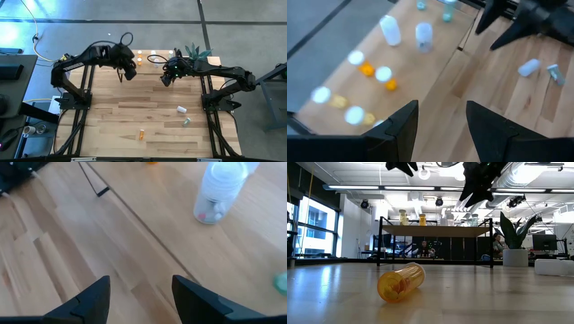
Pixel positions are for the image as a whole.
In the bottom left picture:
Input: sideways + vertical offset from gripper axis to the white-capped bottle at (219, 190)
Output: 6.6 cm to the right, 5.8 cm up
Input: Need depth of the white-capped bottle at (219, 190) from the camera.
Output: 13.8 cm
